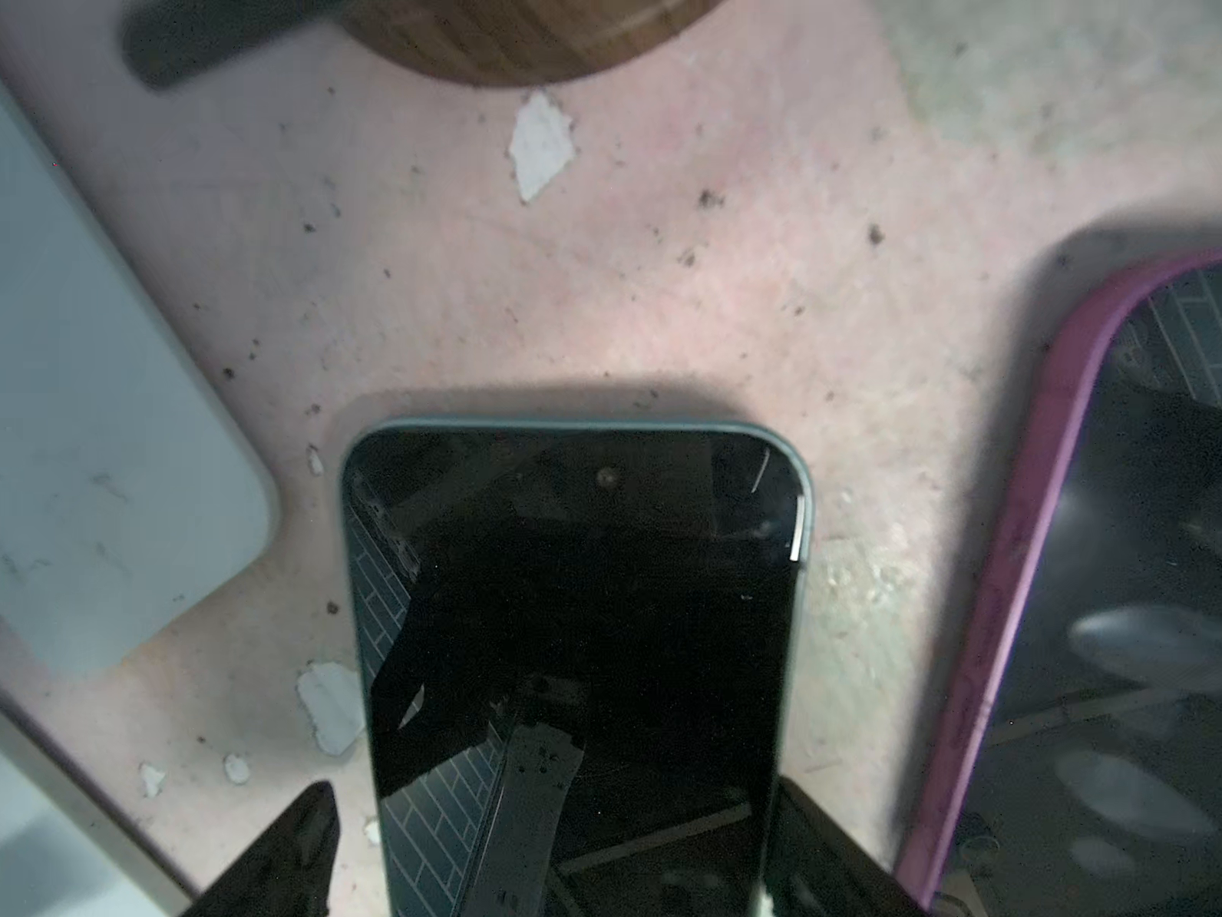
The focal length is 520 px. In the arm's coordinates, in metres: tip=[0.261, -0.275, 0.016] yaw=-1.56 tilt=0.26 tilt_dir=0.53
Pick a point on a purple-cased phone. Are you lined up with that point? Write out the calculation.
Purple-cased phone: pixel (1141, 597)
Going straight down, the gripper lands at: (547, 786)
Error right in the picture ≈ 0.080 m
Error up in the picture ≈ 0.042 m
Picture right, in the arm's axes = (cos(yaw), sin(yaw)) = (cos(-1.56), sin(-1.56)) = (0.011, -1.000)
Picture up, in the arm's axes = (-sin(yaw), cos(yaw)) = (1.000, 0.011)
Move = error right * picture right + error up * picture up = 0.080 * (0.011, -1.000) + 0.042 * (1.000, 0.011) = (0.043, -0.080) m
Target = tip + move = (0.261, -0.275) + (0.043, -0.080) = (0.304, -0.355) m
Distance to move = sqrt(0.043^2 + (-0.080)^2) = 0.091 m
Lined up (within 0.02 m)? 0.091 >= 0.02, so no
